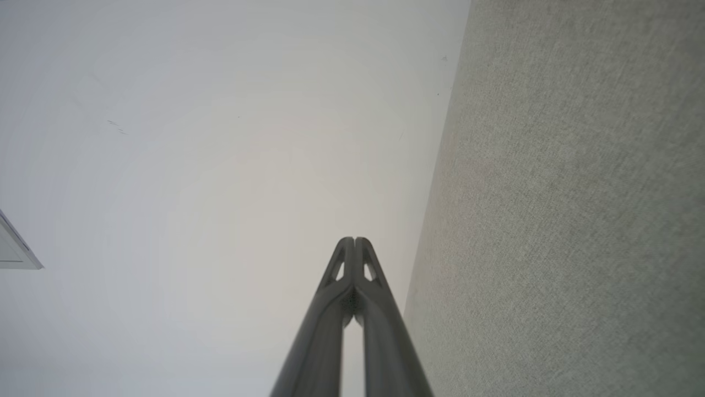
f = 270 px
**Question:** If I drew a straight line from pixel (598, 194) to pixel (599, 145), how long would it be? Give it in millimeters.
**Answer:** 24 mm

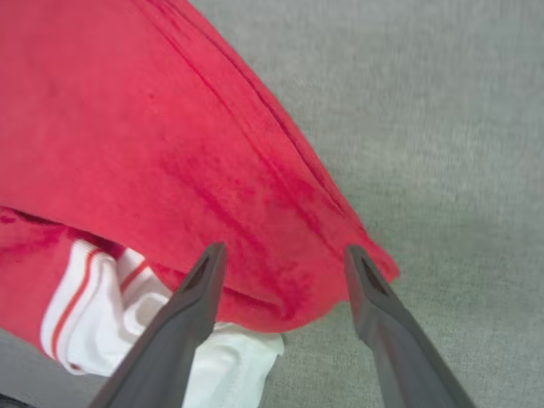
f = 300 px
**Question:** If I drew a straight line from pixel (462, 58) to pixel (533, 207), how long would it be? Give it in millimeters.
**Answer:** 84 mm

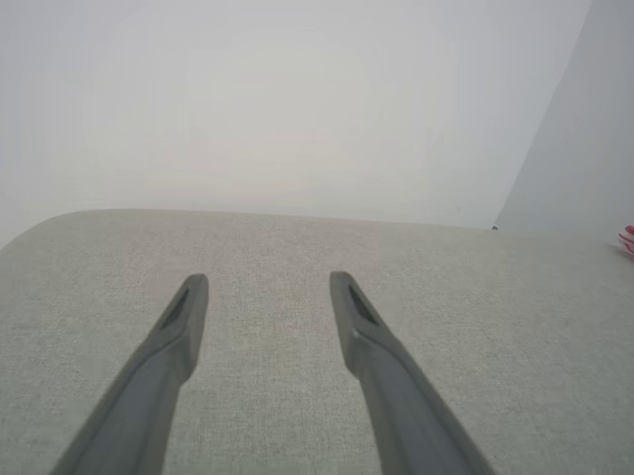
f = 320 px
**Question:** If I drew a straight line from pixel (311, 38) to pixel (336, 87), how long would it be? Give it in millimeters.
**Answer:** 94 mm

